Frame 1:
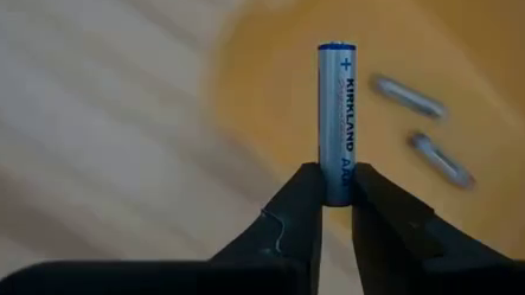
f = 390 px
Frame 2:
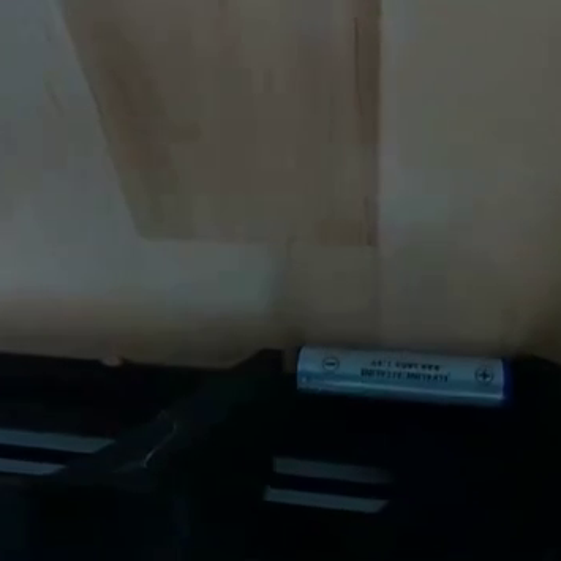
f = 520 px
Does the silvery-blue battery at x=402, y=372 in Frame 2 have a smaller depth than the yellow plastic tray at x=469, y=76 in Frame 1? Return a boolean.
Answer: true
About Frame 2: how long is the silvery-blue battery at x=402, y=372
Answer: 39 mm
